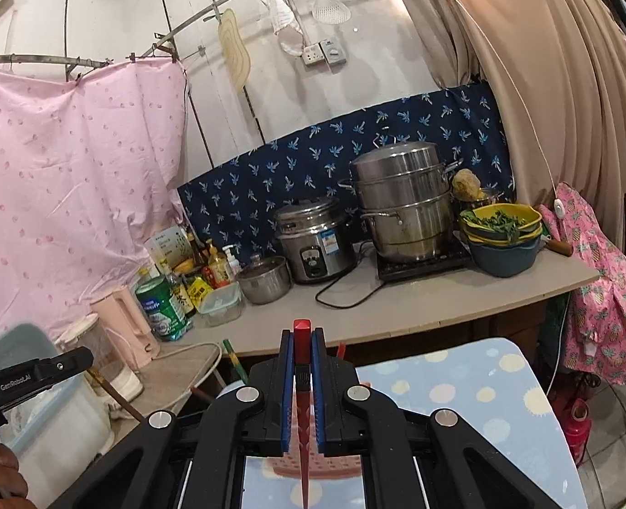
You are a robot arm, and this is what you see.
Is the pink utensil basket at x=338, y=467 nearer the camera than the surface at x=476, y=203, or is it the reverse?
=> the pink utensil basket at x=338, y=467
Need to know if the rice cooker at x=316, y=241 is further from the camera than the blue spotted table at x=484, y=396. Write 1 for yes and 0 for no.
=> 1
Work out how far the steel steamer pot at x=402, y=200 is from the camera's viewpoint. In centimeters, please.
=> approx. 71.3 cm
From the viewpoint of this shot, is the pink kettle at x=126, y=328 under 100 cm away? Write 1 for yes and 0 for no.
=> 1
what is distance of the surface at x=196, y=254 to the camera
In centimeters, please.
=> approx. 115.3 cm
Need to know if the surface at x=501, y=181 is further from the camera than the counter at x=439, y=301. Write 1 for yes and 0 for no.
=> 1
